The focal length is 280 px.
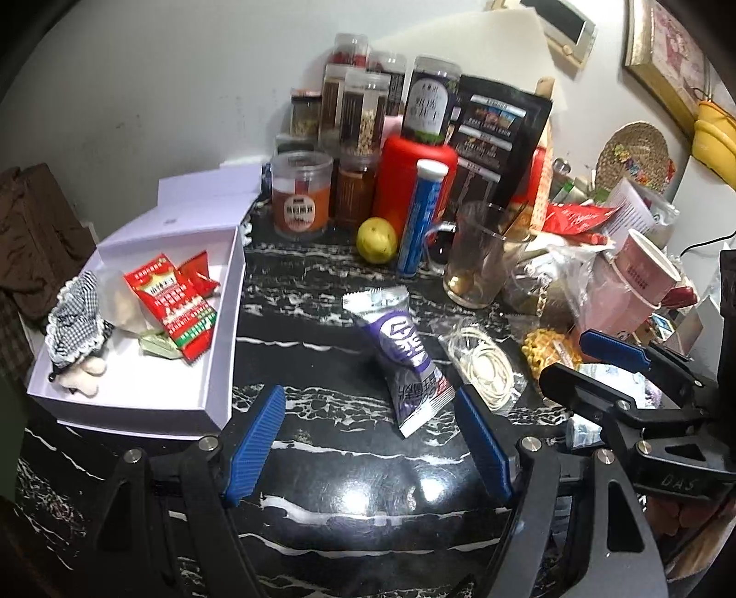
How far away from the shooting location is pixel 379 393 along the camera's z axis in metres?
0.243

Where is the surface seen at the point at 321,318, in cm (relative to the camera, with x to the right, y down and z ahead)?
(-4.8, 0.7, 29.3)

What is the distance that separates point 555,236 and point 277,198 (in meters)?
0.392

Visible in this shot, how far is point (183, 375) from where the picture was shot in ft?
0.711

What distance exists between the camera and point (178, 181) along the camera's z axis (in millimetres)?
415

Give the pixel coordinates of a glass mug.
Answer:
(479, 255)

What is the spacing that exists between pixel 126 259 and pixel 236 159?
33.9 cm

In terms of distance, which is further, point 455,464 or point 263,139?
point 263,139

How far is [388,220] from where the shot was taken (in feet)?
1.181

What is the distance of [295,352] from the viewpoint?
26.0 cm

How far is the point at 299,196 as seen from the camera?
13.05 inches

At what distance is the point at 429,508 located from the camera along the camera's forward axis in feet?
0.575

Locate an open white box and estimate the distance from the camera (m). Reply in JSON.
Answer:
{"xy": [221, 331], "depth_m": 0.210}

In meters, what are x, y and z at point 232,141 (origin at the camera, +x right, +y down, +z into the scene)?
(-0.278, -0.353, 0.460)

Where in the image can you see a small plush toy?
(85, 375)

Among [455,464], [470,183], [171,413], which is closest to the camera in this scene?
[171,413]

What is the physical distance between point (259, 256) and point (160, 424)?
0.248 meters

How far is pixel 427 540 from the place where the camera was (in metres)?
0.157

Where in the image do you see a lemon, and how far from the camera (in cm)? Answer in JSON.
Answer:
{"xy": [377, 239], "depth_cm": 33.2}

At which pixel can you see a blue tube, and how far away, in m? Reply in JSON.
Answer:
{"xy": [421, 216], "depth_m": 0.296}

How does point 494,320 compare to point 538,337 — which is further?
point 494,320

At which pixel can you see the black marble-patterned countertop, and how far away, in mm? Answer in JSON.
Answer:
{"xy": [322, 460], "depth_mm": 195}

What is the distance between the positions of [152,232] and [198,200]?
0.185m
